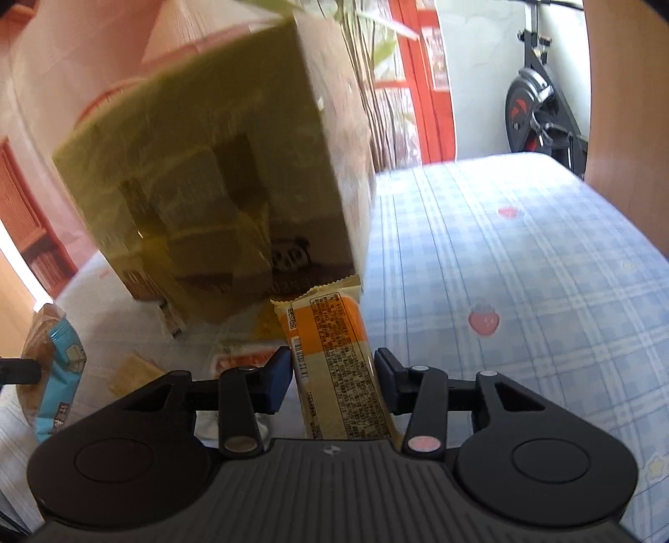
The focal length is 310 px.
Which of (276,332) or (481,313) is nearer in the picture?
(481,313)

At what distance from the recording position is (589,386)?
0.139 m

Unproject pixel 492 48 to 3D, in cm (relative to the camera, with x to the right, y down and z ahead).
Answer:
(76.0, -109.1, 103.3)

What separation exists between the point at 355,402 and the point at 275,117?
157mm

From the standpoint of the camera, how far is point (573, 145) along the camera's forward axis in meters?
0.641

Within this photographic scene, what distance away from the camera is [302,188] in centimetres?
19.5

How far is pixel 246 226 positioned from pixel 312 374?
0.458 ft

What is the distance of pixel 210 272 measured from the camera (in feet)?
0.832

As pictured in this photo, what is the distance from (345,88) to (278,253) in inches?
6.16

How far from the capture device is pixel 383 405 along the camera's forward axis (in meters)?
0.103

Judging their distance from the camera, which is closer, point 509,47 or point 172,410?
point 172,410

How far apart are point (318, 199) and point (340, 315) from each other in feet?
0.313

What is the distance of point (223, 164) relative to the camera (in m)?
0.189

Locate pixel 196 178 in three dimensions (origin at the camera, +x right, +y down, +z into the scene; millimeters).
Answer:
(-97, -71, 199)

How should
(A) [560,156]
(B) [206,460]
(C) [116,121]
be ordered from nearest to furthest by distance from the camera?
(B) [206,460] < (C) [116,121] < (A) [560,156]

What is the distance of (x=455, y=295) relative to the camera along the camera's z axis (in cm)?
23.0

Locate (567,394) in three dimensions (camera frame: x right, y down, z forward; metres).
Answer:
(0.145, 0.072, 0.142)

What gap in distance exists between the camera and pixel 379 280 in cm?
26.6

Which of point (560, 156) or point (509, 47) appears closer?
point (560, 156)

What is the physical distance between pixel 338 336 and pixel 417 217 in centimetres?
23.6

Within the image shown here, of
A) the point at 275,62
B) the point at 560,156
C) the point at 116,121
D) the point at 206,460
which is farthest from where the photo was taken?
the point at 560,156

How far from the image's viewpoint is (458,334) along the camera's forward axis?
0.667ft

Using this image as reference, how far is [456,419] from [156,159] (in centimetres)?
26.0
